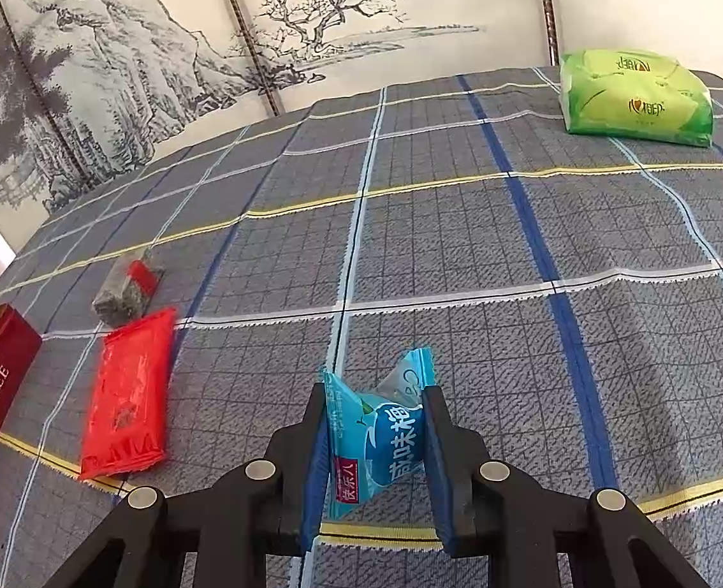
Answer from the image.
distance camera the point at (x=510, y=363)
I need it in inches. 5.9 inches
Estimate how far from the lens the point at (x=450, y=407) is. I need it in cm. 14.2 centimeters
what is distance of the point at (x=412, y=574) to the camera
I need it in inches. 4.0 inches
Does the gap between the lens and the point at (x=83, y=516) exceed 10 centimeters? yes
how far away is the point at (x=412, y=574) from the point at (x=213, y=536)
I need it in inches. 3.2 inches
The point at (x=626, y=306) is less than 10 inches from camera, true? yes
